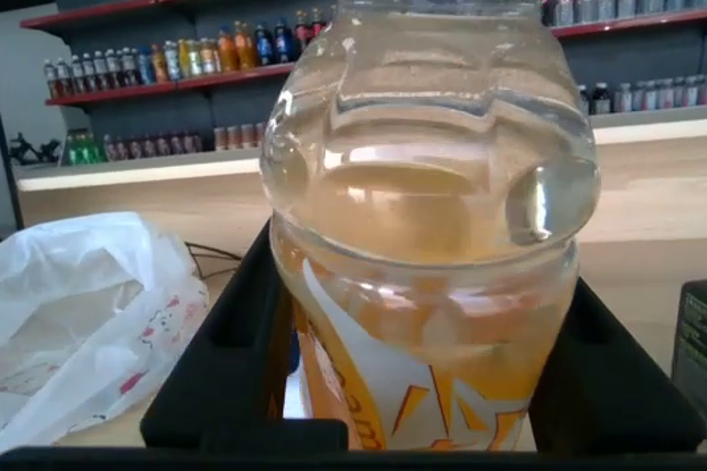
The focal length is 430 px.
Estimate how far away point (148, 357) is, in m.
0.415
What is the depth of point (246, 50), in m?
2.017
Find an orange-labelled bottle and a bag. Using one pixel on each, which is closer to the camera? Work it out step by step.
Orange-labelled bottle: at (228, 53), depth ≈ 203.7 cm
Bag: at (74, 307), depth ≈ 58.0 cm
Depths: 58.0 < 203.7
Closer to the camera: bag
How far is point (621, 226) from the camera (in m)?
0.584
